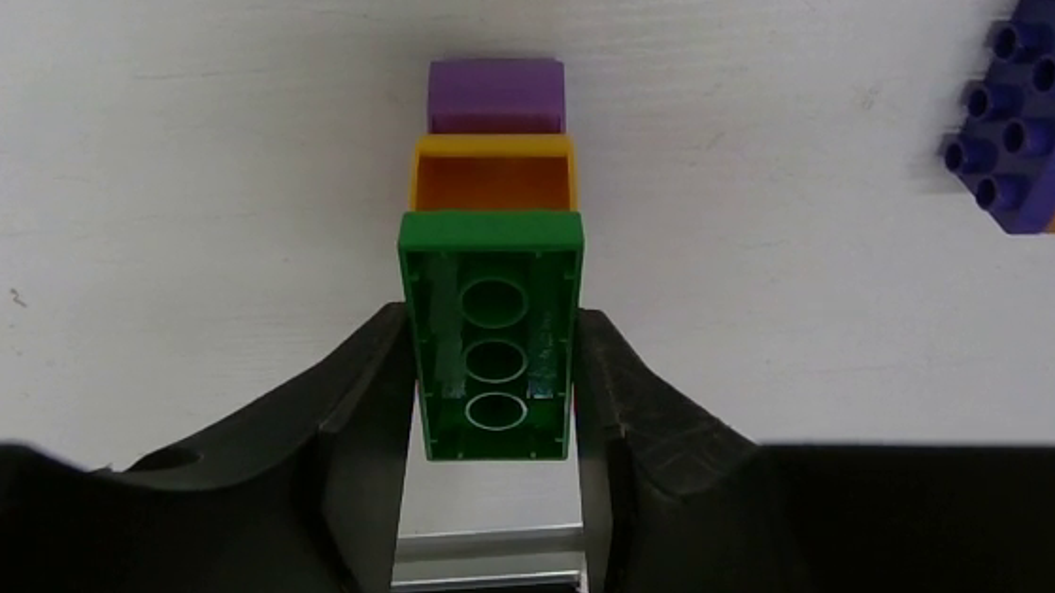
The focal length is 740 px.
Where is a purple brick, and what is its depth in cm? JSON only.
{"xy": [480, 93], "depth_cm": 17.0}
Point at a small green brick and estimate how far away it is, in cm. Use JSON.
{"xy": [491, 280], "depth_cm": 13.0}
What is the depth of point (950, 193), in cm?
21.3
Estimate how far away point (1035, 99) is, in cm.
17.0
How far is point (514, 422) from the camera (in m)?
0.15
